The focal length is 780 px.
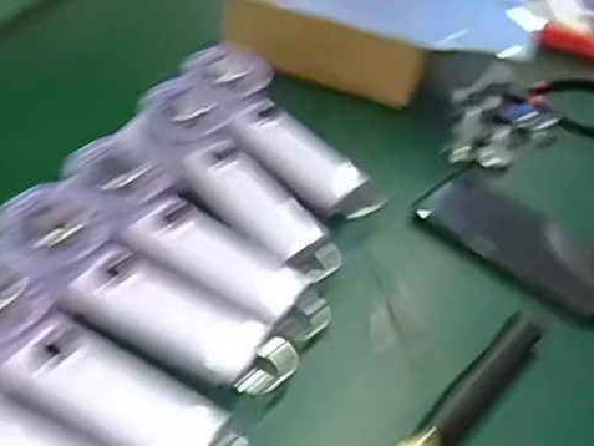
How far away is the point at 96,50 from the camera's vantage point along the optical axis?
849mm

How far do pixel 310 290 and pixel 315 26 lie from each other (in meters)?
0.282

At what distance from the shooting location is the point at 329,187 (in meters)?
0.619

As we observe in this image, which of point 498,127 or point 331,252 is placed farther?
point 498,127

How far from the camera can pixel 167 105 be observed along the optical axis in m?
0.589

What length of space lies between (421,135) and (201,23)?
10.65 inches

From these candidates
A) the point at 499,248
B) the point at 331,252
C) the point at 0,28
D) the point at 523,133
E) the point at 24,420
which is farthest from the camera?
the point at 0,28

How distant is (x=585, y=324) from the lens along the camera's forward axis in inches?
22.03

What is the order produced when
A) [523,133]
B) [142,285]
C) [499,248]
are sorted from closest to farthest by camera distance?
[142,285] < [499,248] < [523,133]

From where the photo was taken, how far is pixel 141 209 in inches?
20.13

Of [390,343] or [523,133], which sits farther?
[523,133]

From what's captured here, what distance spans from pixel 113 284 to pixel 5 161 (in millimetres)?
429

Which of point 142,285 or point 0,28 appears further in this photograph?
point 0,28

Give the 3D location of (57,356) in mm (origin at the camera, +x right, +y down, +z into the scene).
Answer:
(-131, 74, 427)

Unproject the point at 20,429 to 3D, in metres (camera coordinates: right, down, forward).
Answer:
(-0.141, 0.105, 0.394)

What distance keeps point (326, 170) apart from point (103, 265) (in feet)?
0.703

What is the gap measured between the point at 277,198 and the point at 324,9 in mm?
447

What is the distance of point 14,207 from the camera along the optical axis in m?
0.476

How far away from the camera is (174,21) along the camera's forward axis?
0.835 metres

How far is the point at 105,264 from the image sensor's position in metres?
0.479

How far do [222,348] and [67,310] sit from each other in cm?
9.5

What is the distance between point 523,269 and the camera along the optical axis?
649 millimetres

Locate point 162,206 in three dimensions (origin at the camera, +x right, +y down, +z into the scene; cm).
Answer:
(-8.9, -1.1, 51.7)
